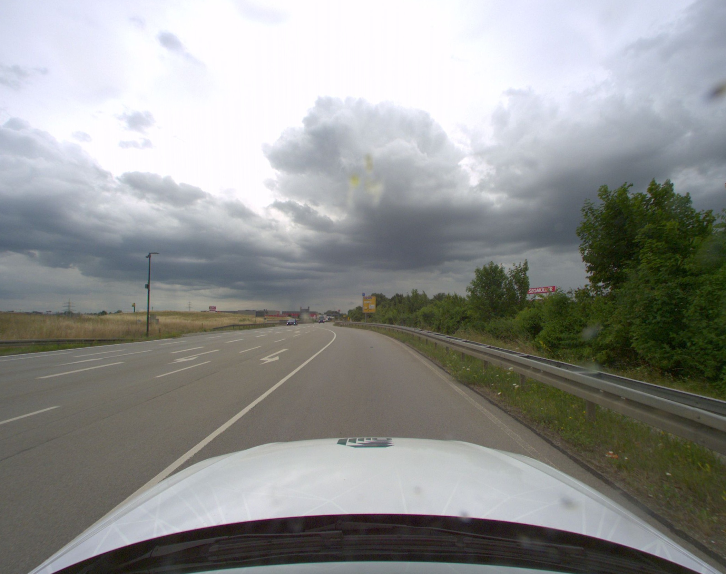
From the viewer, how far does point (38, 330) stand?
22.6 meters

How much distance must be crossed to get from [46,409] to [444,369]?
28.0 feet

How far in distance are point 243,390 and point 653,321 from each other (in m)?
9.80

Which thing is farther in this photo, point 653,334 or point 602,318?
point 602,318

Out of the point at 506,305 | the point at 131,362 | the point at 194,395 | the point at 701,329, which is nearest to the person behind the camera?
the point at 194,395

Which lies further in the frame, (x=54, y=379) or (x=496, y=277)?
(x=496, y=277)

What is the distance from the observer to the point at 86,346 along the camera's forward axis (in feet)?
64.5

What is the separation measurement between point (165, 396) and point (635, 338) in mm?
10998

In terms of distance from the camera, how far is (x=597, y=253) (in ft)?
37.0

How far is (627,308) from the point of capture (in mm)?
8993

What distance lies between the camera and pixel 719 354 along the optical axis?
6.60m

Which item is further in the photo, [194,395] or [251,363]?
[251,363]

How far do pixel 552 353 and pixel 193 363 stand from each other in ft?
41.7

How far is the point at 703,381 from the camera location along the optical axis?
6.91m

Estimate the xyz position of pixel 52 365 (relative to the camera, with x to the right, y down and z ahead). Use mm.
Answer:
(-11193, 2801, 11797)

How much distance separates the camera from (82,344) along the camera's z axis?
1977 centimetres

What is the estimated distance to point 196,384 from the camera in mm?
7642

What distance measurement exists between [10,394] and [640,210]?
1671 centimetres

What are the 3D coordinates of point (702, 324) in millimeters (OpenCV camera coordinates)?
(7039, 781, 6972)

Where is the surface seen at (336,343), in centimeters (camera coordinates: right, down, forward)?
(-150, 319, 1874)

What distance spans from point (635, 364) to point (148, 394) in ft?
41.3

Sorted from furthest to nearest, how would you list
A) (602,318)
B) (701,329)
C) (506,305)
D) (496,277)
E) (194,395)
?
(496,277) > (506,305) > (602,318) > (701,329) > (194,395)

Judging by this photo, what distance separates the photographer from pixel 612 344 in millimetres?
9458
